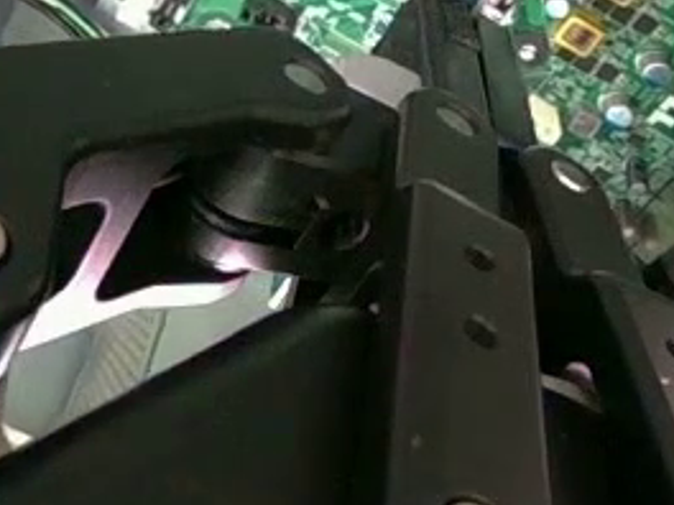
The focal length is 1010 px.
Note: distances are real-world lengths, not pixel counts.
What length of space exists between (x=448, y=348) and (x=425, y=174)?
0.03 m

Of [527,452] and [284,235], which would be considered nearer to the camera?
[527,452]

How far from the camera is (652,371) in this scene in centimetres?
9.2

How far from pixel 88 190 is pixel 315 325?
0.95 inches

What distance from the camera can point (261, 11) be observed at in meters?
0.28

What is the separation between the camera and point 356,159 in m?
0.11

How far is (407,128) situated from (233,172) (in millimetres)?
21

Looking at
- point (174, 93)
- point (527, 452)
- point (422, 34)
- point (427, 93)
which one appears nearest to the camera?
point (527, 452)

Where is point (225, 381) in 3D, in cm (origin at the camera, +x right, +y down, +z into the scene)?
(-0.8, 0.9, 7.8)

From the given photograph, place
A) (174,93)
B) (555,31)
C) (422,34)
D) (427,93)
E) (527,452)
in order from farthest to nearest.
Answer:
(555,31)
(422,34)
(427,93)
(174,93)
(527,452)

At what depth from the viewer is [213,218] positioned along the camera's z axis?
111mm

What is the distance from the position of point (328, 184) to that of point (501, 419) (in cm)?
4.1

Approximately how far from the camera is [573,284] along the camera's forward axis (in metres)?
0.10

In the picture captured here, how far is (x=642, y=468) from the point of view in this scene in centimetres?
8.5

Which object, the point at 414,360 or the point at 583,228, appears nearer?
the point at 414,360

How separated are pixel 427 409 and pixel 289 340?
0.01m

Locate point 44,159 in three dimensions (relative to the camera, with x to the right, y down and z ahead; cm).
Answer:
(-2.4, -0.8, 8.4)

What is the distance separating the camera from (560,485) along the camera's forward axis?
0.280 ft

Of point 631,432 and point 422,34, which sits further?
point 422,34

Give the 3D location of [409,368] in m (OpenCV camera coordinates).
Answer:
(0.006, 0.009, 0.077)

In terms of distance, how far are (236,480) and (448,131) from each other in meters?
0.06

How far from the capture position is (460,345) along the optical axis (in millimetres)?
82

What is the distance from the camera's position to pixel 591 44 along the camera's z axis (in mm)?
269
